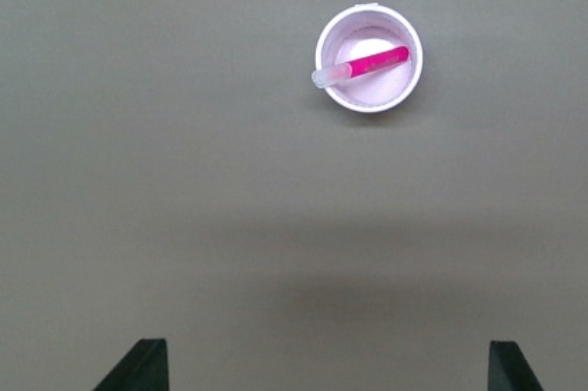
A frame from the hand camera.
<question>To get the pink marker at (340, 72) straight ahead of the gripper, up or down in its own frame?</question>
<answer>Up.</answer>
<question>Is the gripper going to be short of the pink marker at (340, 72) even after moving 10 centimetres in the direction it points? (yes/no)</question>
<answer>Yes.</answer>
